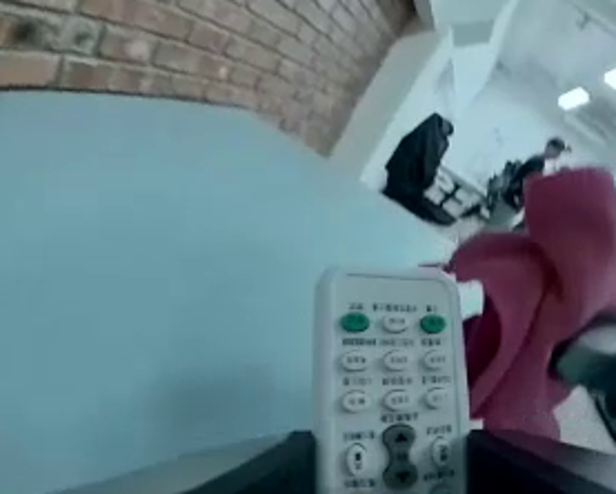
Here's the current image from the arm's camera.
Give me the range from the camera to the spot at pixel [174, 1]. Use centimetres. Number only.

53.7

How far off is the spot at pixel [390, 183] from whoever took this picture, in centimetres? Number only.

269.2

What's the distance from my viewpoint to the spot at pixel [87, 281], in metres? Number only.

0.230

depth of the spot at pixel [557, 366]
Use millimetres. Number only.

94

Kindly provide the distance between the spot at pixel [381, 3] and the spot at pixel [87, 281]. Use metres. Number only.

1.357

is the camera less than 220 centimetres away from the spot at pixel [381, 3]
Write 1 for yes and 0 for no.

1

